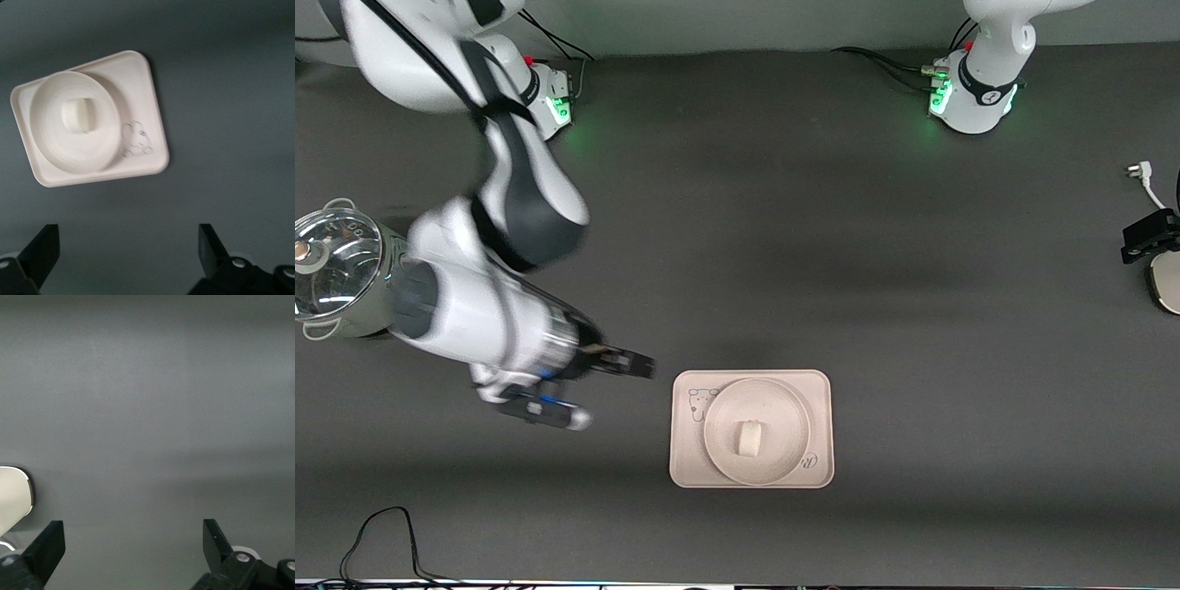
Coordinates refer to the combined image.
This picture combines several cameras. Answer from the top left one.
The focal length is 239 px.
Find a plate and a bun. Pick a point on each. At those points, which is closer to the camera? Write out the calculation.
Plate: at (46, 131), depth ≈ 48.1 cm
Bun: at (81, 116), depth ≈ 43.2 cm
Comparison: 43.2 < 48.1
Closer to the camera: bun
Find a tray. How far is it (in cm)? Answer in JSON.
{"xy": [147, 99], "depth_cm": 41.2}
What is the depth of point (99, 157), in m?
0.466
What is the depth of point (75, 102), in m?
0.429
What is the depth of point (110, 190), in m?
0.479
